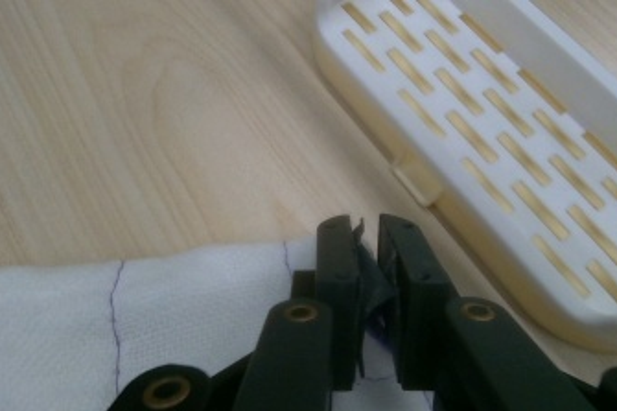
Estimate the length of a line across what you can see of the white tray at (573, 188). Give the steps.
Physical size: about 7.2 cm
Edges: (460, 234), (605, 72)
Apparent size = sqrt((605 - 460)^2 + (234 - 72)^2) = 217 px
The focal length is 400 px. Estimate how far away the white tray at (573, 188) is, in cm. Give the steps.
Distance from the camera = focal length * physical size / apparent size = 400 * 7.2 / 217 = 13.3 cm
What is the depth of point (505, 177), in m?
0.13
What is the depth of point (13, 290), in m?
0.11
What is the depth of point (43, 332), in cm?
11.0
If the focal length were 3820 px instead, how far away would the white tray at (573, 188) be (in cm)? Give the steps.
Distance from the camera = focal length * physical size / apparent size = 3820 * 7.2 / 217 = 126.7 cm
